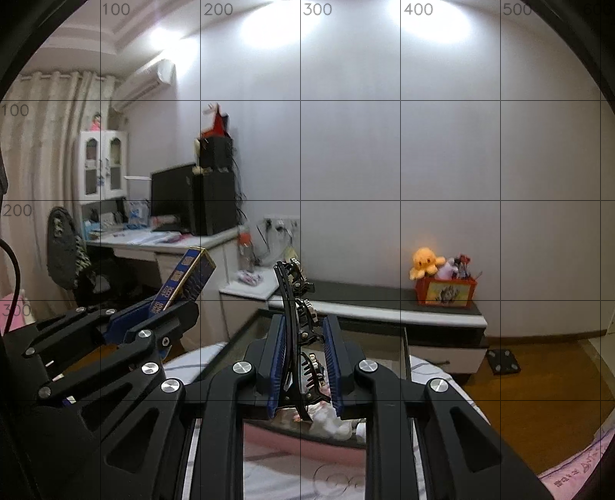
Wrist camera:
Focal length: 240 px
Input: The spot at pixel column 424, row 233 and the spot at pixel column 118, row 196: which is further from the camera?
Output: the spot at pixel column 118, row 196
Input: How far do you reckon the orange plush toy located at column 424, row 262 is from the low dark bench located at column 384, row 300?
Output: 0.30 m
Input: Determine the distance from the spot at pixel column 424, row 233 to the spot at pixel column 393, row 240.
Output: 0.20 m
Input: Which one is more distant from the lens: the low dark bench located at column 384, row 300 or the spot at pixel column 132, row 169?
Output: the spot at pixel column 132, row 169
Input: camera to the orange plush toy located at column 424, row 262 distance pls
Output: 1.11 m
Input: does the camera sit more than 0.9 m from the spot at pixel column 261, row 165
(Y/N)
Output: Y
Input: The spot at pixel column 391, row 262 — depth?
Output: 1.33 m
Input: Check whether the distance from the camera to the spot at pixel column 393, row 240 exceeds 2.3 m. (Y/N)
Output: N
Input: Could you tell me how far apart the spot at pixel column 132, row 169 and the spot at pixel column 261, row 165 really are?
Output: 1.48 m
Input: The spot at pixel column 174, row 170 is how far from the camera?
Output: 1.39 m
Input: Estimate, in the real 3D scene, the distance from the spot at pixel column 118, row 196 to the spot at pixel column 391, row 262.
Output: 2.46 m
